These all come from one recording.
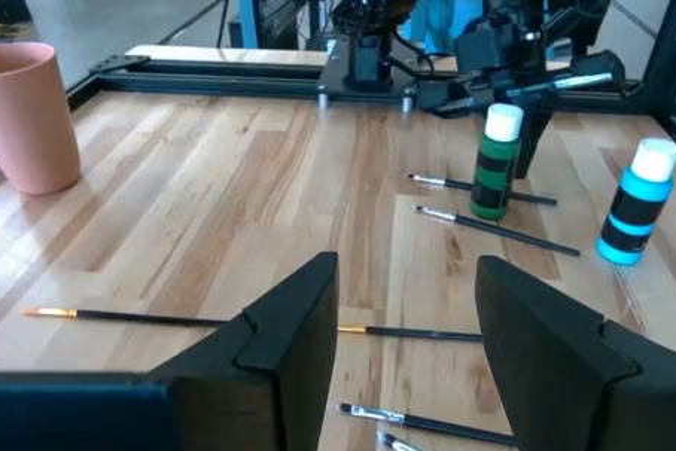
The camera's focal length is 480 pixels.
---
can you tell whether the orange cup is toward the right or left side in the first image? left
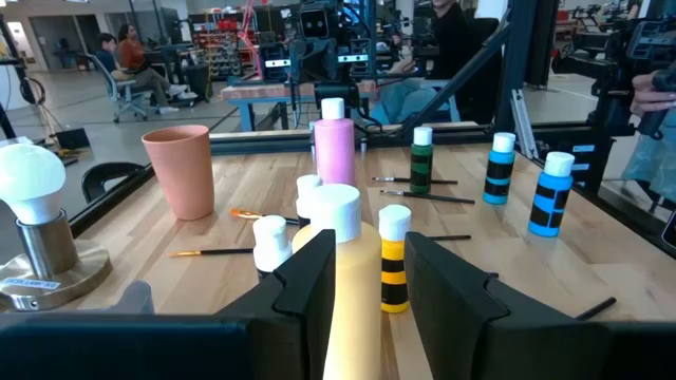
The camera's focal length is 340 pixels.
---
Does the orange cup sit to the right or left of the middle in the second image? left
